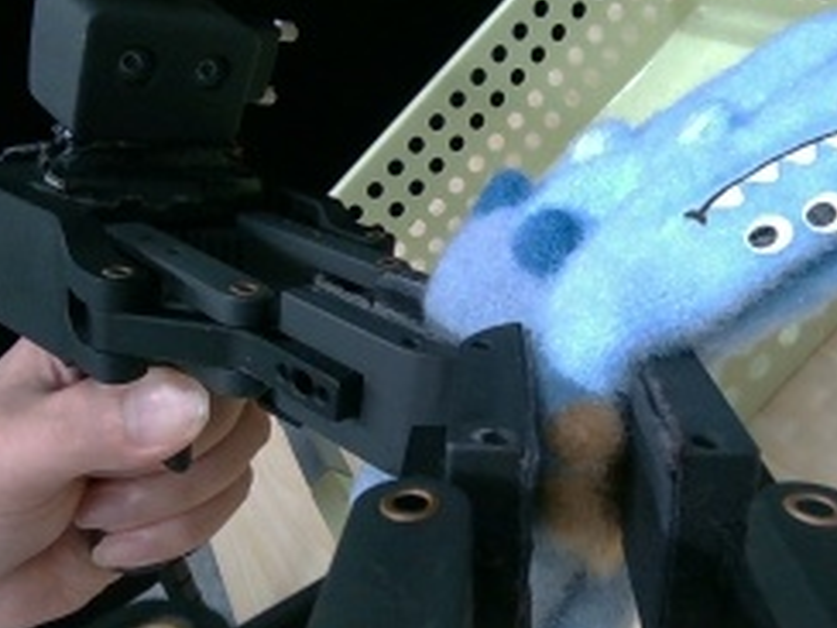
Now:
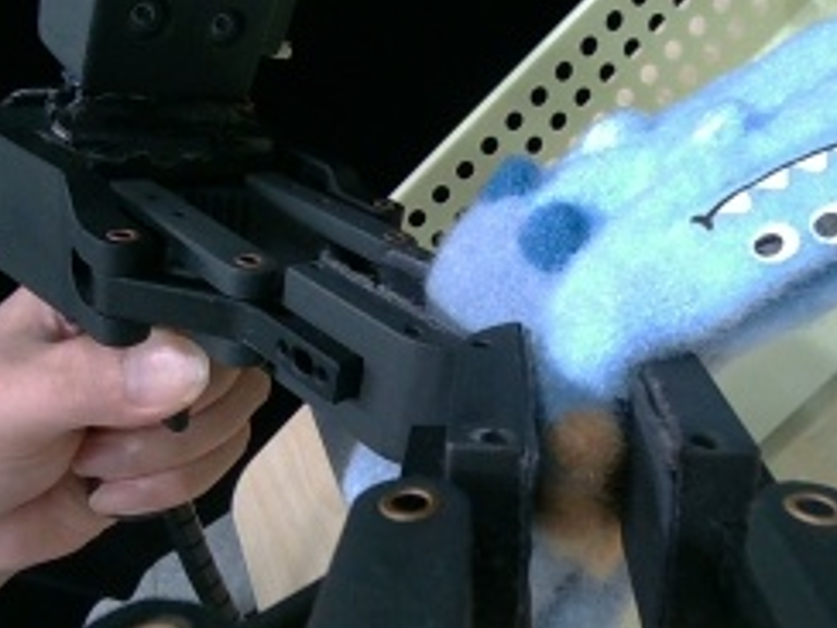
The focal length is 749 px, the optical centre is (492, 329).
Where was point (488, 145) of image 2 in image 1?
[417, 146]
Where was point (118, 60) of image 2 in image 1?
moved
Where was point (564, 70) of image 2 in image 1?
[479, 76]
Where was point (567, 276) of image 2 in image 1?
moved
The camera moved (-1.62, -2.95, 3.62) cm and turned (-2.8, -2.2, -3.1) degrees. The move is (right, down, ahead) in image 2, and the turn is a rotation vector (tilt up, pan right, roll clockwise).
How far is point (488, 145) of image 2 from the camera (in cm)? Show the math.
Same point in image 1: (417, 146)
Lens distortion: small
With the camera's turn undone = (417, 146) rotated by (2.8, 2.2, 3.1) degrees = (456, 104)
Parallax in y = 104 - 145 = -41 px
Pixels from centre = 104 - 329 = -225 px
Depth = (focal length · move down - pixels from centre · move ahead) / parallax = (749 · (-2.95) - (-225) · 3.62) / (-41) = (-2209.55 - (-814.5)) / (-41) = -1395.05 / (-41) = 34.0 cm
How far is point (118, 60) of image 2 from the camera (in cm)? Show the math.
Same point in image 1: it moved, so can't triangulate
Depth by eye ≈ 17.0 cm
